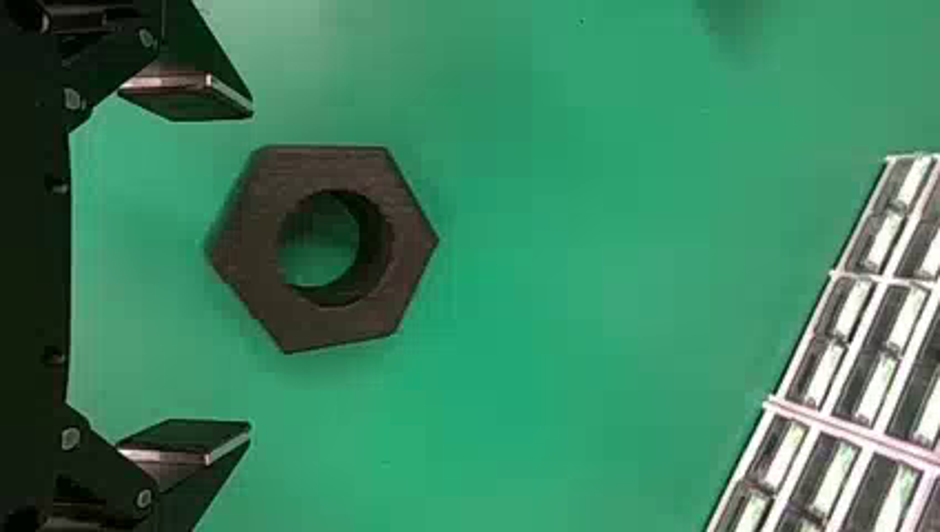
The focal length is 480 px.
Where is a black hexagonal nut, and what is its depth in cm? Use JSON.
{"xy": [346, 311], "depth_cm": 20.7}
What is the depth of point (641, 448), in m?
0.411
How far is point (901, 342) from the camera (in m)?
0.448
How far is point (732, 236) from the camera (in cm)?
43.1
